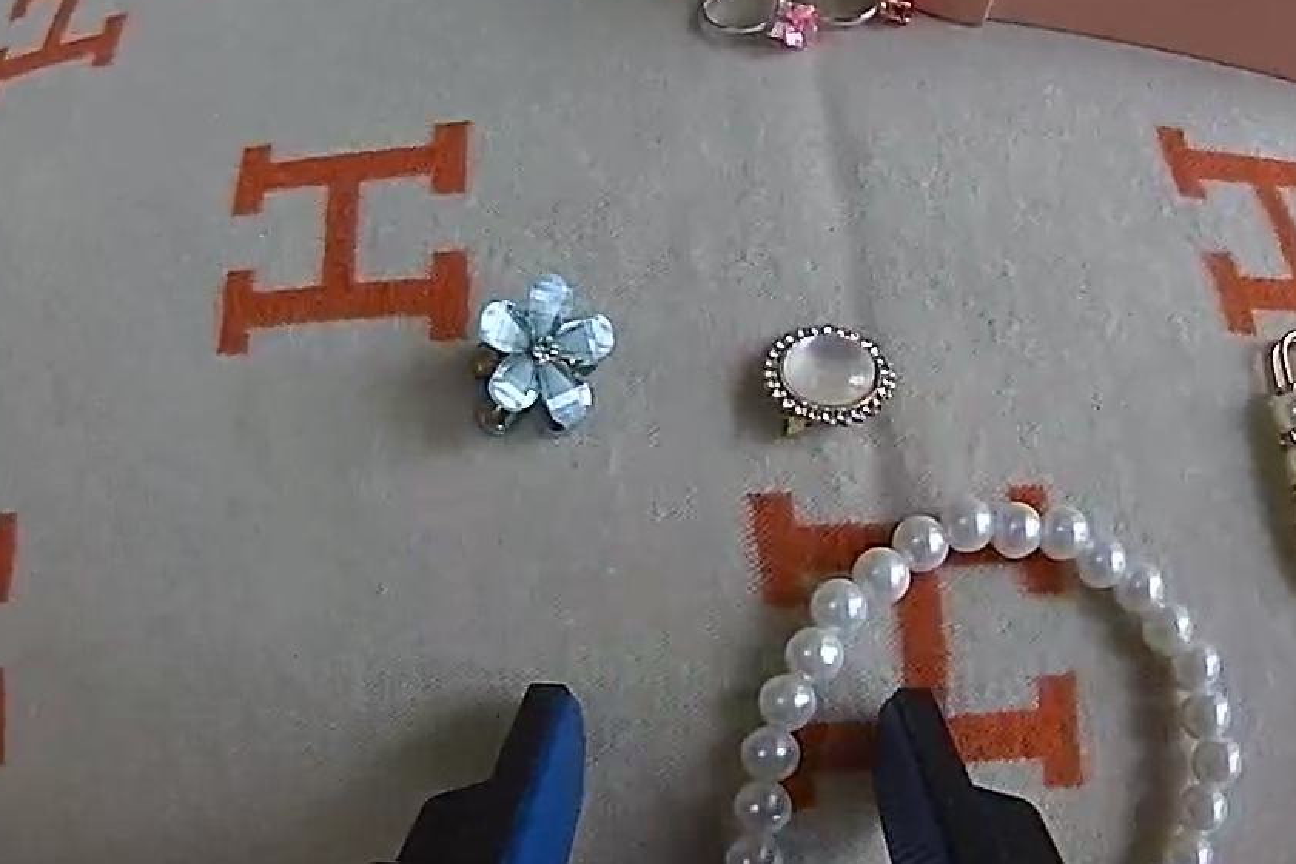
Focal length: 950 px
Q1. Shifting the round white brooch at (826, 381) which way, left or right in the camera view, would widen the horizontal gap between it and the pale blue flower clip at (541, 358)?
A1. right

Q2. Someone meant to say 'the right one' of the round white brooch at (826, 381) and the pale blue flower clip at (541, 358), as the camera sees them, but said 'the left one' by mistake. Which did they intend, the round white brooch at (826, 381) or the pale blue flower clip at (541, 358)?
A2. the round white brooch

